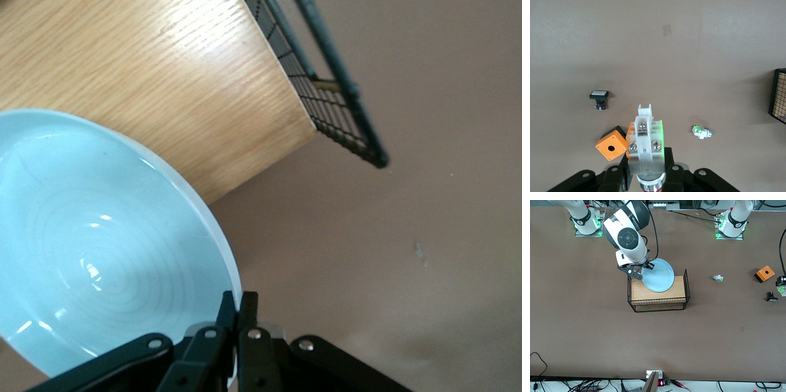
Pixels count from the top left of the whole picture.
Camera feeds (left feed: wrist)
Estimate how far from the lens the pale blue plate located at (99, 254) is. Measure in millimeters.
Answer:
It's about 183 mm away.
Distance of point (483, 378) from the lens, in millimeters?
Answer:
It's 511 mm away.
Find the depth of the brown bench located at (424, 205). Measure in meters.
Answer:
About 0.391 m.
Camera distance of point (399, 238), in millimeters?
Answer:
Close to 406 mm.
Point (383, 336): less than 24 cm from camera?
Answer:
Nope.
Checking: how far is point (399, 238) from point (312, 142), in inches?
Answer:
6.9 in
